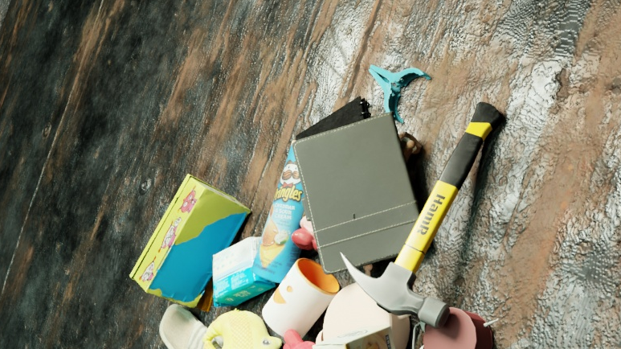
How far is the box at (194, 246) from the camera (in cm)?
136.0
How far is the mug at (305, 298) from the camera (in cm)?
116.8
